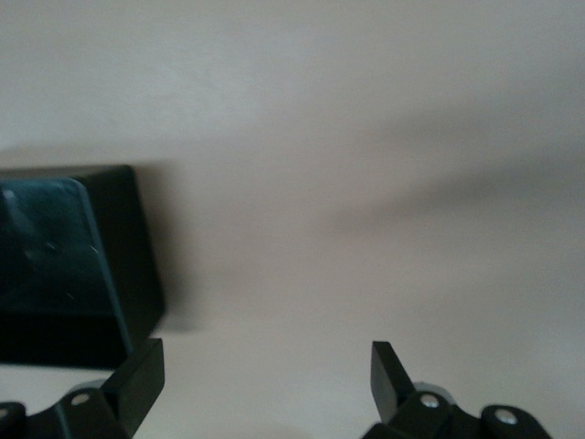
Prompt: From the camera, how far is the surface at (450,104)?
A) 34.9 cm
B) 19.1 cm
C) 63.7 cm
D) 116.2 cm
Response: A) 34.9 cm

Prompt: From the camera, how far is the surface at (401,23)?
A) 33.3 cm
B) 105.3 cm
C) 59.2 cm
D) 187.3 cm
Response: A) 33.3 cm

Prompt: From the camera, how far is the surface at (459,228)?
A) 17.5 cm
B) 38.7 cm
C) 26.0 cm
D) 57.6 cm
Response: B) 38.7 cm

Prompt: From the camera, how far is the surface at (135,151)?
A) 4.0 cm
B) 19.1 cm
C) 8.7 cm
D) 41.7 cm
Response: D) 41.7 cm

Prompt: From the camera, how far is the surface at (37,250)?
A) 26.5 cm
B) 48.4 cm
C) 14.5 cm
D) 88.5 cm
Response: B) 48.4 cm

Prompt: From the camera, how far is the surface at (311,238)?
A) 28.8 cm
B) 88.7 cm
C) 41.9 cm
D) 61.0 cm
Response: C) 41.9 cm

